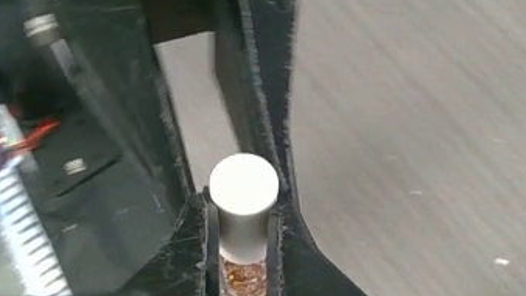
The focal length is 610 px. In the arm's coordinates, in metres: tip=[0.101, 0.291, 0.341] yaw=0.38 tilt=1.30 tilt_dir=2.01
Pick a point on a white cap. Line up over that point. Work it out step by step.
White cap: at (245, 184)
Where the gripper would land: (250, 211)
Error right in the image ~ 0.002 m
Error up in the image ~ 0.001 m
Image right, in the arm's axes = (cos(yaw), sin(yaw)) = (cos(0.38), sin(0.38)) = (0.929, 0.371)
Image up, in the arm's axes = (-sin(yaw), cos(yaw)) = (-0.371, 0.929)
Move = error right * image right + error up * image up = 0.002 * (0.929, 0.371) + 0.001 * (-0.371, 0.929) = (0.001, 0.002) m
Goal = tip + move = (0.101, 0.291) + (0.001, 0.002) = (0.102, 0.293) m
Length of the move = sqrt(0.001**2 + 0.002**2) = 0.002 m
Lined up before moving (within 0.02 m)? 0.002 < 0.02, so yes
